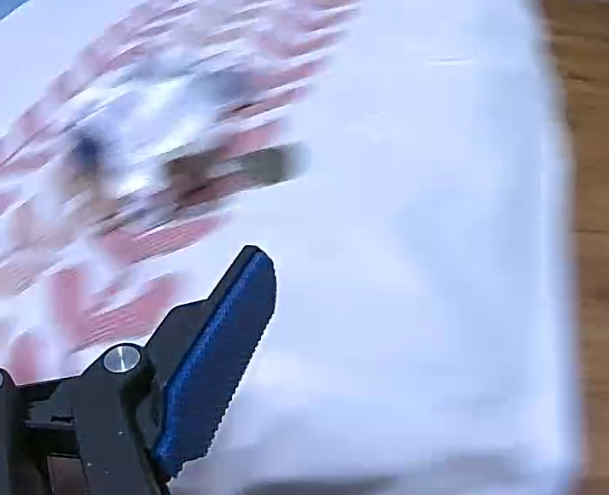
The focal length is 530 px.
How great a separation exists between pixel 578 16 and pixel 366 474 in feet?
6.11

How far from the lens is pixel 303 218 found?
0.40 m

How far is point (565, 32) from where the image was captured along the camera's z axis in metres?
1.52

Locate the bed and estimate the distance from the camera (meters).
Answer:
[241, 50], 0.616 meters

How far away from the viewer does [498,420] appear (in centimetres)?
30.2

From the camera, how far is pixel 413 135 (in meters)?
0.47

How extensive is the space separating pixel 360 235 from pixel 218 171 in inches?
5.56

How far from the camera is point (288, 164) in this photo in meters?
0.45

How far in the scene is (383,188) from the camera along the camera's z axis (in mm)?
426

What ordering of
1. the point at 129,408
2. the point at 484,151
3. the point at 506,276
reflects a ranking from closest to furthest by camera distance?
1. the point at 129,408
2. the point at 506,276
3. the point at 484,151

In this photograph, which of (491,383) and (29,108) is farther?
(29,108)

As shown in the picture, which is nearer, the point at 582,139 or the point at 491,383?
the point at 491,383

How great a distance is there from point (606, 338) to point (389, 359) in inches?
28.42

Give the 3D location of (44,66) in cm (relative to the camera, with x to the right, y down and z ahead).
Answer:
(-37.3, -21.7, 63.6)

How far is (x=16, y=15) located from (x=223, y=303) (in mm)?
931

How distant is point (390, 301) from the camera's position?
1.151 feet

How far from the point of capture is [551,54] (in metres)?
1.44

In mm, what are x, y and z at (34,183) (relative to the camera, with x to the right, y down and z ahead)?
(-262, -44, 455)
